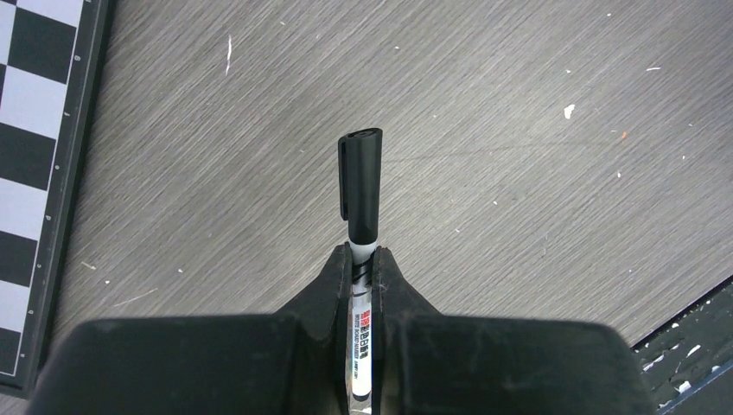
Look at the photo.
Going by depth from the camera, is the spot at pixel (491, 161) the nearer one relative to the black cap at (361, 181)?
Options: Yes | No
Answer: No
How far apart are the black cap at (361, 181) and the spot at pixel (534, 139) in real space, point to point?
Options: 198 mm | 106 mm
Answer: 198 mm
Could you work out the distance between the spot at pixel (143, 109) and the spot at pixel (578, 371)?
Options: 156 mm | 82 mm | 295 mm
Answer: 295 mm
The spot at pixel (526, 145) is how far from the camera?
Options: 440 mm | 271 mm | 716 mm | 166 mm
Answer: 271 mm
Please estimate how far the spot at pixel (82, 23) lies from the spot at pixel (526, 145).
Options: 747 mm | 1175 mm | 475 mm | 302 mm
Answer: 302 mm
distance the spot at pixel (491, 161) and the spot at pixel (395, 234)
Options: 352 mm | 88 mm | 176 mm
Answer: 88 mm
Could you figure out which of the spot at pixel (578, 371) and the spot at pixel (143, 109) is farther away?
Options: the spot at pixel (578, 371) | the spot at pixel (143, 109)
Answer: the spot at pixel (143, 109)
